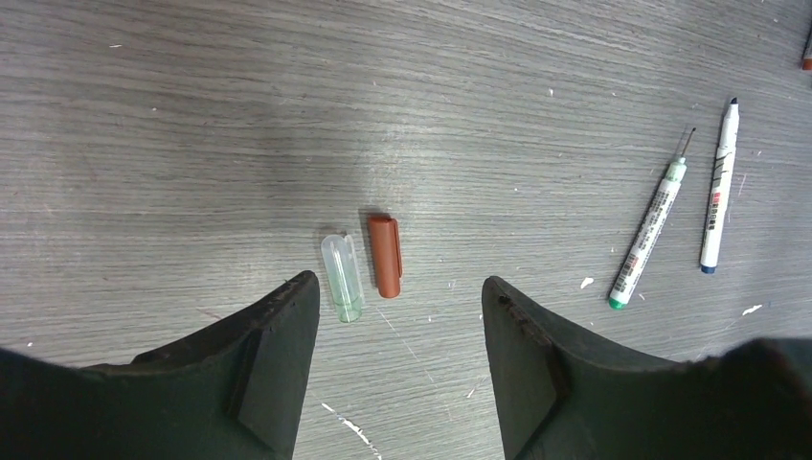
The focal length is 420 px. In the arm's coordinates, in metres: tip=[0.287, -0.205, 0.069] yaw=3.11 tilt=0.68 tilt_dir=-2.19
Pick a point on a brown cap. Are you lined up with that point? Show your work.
Brown cap: pixel (384, 235)
Spot straight below the gripper: (356, 240)
Gap right in the picture ≈ 0.012 m
Gap up in the picture ≈ 0.002 m
Picture right, in the arm's axes = (cos(yaw), sin(yaw)) = (cos(3.11), sin(3.11)) = (-1.000, 0.032)
Picture up, in the arm's axes = (-sin(yaw), cos(yaw)) = (-0.032, -1.000)
Move = gap right × picture right + gap up × picture up = 0.012 × (-1.000, 0.032) + 0.002 × (-0.032, -1.000) = (-0.012, -0.002) m
New position = tip + move = (0.287, -0.205) + (-0.012, -0.002) = (0.275, -0.207) m
Length of the move = √((-0.012)² + (-0.002)²) = 0.012 m
Lined up (within 0.02 m)? 0.012 < 0.02, so yes
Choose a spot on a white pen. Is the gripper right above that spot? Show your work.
White pen: pixel (726, 152)
Spot straight below the gripper: (356, 240)
Gap right in the picture ≈ 0.254 m
Gap up in the picture ≈ 0.029 m
Picture right, in the arm's axes = (cos(yaw), sin(yaw)) = (cos(3.11), sin(3.11)) = (-1.000, 0.032)
Picture up, in the arm's axes = (-sin(yaw), cos(yaw)) = (-0.032, -1.000)
Move = gap right × picture right + gap up × picture up = 0.254 × (-1.000, 0.032) + 0.029 × (-0.032, -1.000) = (-0.255, -0.021) m
New position = tip + move = (0.287, -0.205) + (-0.255, -0.021) = (0.032, -0.226) m
Length of the move = √((-0.255)² + (-0.021)²) = 0.256 m
Lined up (within 0.02 m)? 0.256 ≥ 0.02, so no
